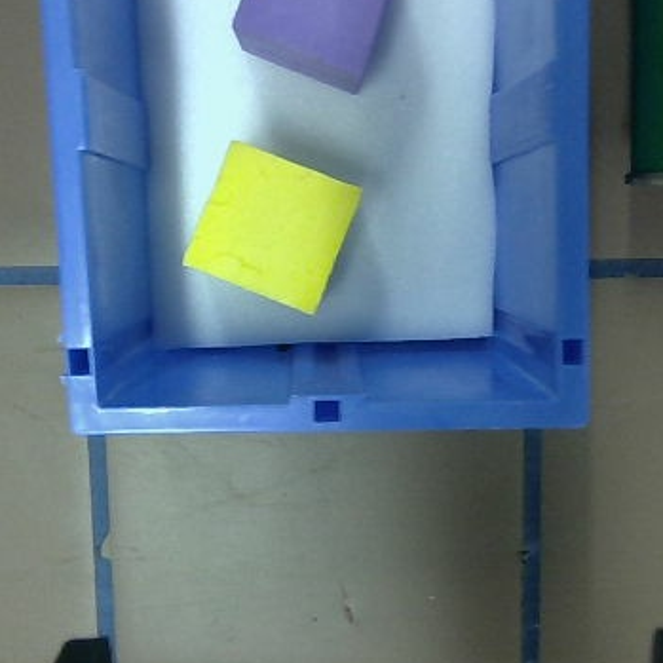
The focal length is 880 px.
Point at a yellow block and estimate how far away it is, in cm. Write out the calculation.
Position in the image: (274, 219)
Edges: (208, 201), (337, 252)
Size in pixels = sqrt((337 - 208)^2 + (252 - 201)^2) = 139 px
Physical size ≈ 5.9 cm
Depth = focal length * physical size / size in pixels = 880 * 5.9 / 139 = 37.4 cm
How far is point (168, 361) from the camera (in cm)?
42.9
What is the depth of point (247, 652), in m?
0.497
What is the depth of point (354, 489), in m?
0.483
